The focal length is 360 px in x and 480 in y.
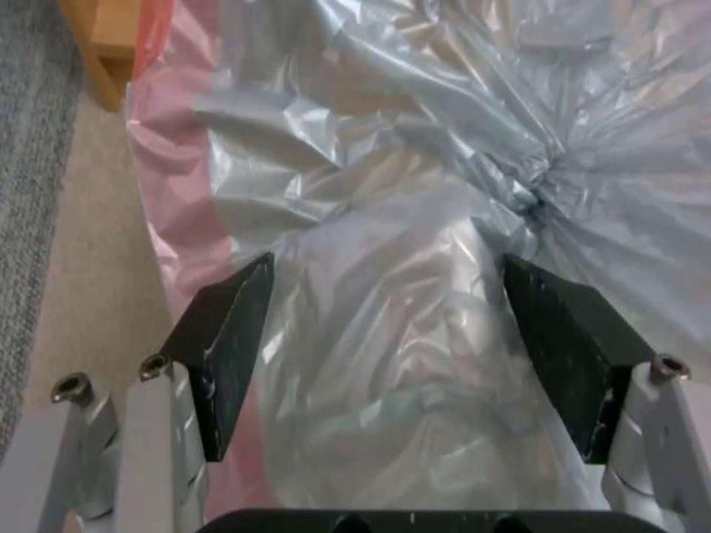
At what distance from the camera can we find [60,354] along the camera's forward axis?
323 millimetres

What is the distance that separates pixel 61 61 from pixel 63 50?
0.039ft

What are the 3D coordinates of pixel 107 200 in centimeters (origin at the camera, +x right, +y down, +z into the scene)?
(-25.8, -5.2, 37.2)

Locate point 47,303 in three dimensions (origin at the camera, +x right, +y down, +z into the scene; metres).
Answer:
(-0.287, 0.025, 0.333)

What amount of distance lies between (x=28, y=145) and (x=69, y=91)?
0.063 metres

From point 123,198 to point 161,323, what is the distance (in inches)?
4.48

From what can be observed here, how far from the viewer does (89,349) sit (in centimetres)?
32.9

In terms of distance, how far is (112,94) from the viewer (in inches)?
15.37

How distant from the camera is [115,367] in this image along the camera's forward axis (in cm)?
32.9

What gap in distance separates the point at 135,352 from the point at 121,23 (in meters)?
0.246

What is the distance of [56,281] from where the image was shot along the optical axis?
13.40 inches

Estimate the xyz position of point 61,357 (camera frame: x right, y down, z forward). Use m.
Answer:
(-0.265, 0.061, 0.323)

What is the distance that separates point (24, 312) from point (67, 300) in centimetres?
3.4

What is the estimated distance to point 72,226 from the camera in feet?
1.173

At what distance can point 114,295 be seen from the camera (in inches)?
13.66

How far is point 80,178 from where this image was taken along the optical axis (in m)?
0.374

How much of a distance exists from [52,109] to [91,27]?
0.097 meters

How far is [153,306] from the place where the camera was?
0.352 m
